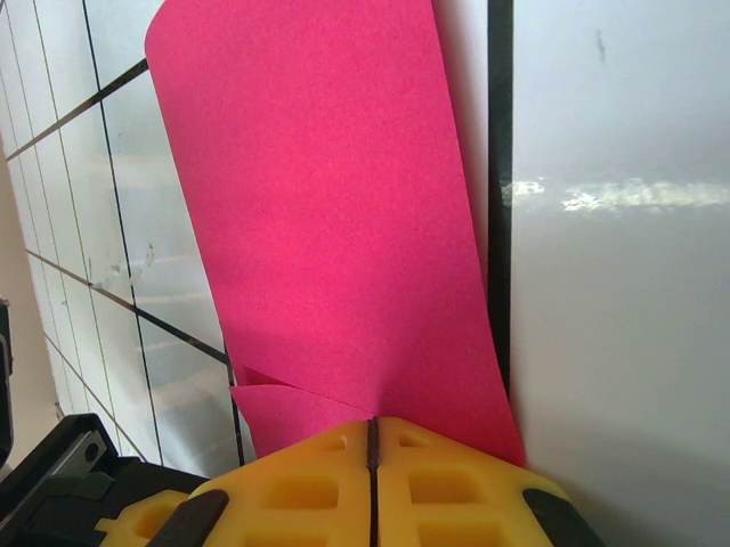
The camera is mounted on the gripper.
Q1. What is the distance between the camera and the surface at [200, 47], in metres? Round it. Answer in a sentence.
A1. The estimated depth of the surface at [200, 47] from the camera is 0.11 m.

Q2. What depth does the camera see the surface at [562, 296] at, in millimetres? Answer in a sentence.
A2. Seen from the camera, the surface at [562, 296] lies at a depth of 62 mm.

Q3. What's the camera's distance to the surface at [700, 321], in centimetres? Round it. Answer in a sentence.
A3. The estimated depth of the surface at [700, 321] from the camera is 5 cm.

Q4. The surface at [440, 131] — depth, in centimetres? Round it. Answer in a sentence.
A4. Looking through the camera, the surface at [440, 131] is about 7 cm away.

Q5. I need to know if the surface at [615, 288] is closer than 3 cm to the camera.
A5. Nope

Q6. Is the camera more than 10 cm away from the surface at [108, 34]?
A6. Yep

